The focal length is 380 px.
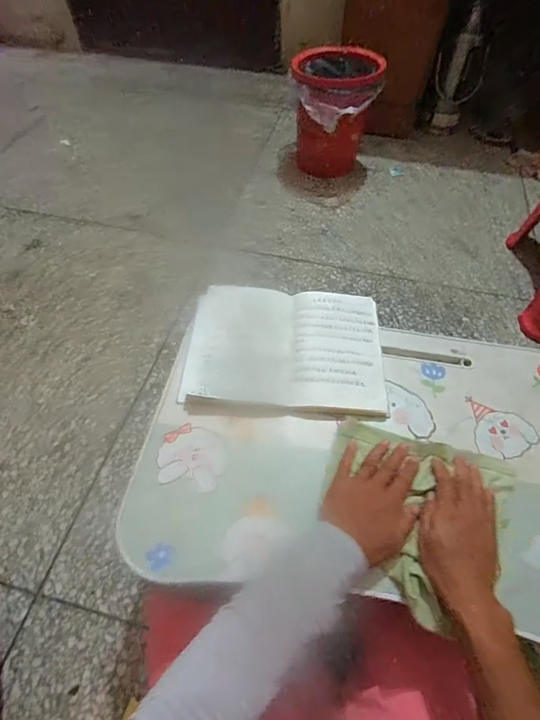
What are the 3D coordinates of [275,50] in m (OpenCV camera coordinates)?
(0.019, -1.151, 1.400)

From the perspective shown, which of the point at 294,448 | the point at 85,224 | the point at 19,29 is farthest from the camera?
the point at 19,29

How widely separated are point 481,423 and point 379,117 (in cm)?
105.9

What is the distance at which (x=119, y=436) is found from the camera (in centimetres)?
74.7

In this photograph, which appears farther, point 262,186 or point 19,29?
point 19,29

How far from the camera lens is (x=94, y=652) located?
55.1cm

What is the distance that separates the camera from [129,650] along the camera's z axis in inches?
21.94

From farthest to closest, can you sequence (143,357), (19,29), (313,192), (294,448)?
(19,29), (313,192), (143,357), (294,448)

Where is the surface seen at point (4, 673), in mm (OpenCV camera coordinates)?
(-373, 441, 530)

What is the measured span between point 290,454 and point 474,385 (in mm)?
289

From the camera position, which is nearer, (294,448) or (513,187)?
(294,448)

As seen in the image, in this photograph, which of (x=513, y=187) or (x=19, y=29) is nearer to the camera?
(x=513, y=187)

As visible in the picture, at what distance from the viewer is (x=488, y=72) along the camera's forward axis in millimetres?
1136

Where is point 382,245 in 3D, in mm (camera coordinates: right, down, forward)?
(308, -314, 1034)

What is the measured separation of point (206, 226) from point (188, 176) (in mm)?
263

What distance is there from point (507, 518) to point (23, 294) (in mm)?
1053

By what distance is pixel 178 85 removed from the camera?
142.9 centimetres

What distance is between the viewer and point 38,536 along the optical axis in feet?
2.09

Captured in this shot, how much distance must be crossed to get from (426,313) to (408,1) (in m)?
0.92

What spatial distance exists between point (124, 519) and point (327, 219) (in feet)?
3.10

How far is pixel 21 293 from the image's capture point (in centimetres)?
91.5

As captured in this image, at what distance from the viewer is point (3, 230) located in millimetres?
1022

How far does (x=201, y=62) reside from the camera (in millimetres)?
1523
